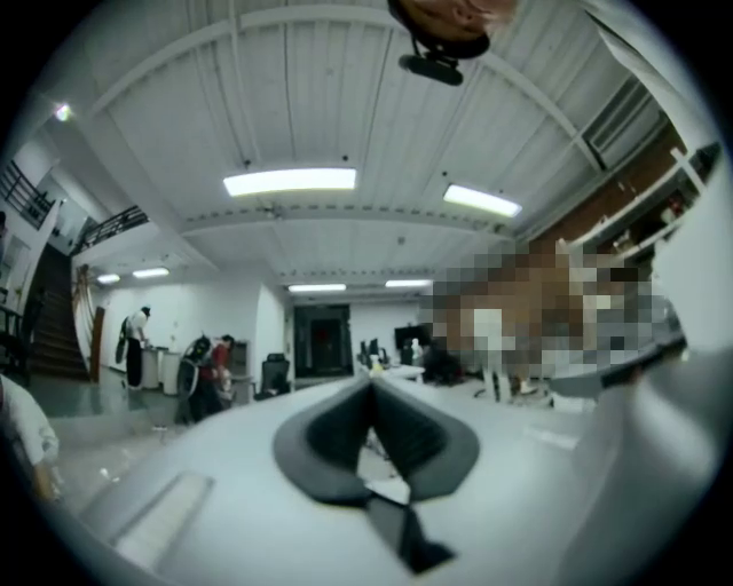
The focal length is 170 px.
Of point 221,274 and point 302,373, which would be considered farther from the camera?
point 302,373

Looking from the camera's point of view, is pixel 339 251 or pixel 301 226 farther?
pixel 339 251

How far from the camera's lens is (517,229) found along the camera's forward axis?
8.761 ft

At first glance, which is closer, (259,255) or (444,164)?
(444,164)

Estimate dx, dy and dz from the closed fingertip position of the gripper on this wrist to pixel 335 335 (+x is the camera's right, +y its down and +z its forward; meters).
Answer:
(-0.977, 1.157, 4.642)

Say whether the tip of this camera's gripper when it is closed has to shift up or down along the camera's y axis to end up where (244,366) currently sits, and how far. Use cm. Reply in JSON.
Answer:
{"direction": "down", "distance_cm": 117.6}

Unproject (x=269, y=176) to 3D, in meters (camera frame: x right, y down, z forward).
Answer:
(-0.896, -1.053, 1.252)

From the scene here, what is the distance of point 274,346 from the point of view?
3286 millimetres

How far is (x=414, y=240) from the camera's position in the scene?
3041 mm

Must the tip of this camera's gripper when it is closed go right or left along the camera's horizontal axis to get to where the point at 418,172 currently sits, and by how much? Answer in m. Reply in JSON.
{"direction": "right", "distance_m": 0.573}

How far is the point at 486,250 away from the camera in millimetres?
3266

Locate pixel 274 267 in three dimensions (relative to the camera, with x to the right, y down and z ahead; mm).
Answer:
(-2016, -557, 3373)

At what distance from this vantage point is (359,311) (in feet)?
16.357

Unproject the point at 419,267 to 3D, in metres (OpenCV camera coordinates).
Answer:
(1.212, -0.629, 4.015)

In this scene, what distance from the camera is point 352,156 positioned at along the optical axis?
1517 millimetres

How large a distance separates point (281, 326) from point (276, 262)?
1515 mm

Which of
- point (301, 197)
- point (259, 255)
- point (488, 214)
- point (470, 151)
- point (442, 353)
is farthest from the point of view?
point (442, 353)

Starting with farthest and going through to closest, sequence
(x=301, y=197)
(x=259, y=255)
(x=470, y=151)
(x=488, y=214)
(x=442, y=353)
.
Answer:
1. (x=442, y=353)
2. (x=259, y=255)
3. (x=488, y=214)
4. (x=301, y=197)
5. (x=470, y=151)

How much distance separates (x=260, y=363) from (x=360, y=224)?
2919mm

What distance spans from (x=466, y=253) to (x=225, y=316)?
4889 millimetres

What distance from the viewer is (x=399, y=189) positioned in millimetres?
1976

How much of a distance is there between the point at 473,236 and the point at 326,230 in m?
2.722

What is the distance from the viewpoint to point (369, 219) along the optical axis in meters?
2.225

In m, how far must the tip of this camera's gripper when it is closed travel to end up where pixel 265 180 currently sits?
1.859

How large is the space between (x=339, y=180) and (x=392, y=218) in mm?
1089

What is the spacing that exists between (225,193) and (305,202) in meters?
1.050

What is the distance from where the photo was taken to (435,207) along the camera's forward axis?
7.515 ft
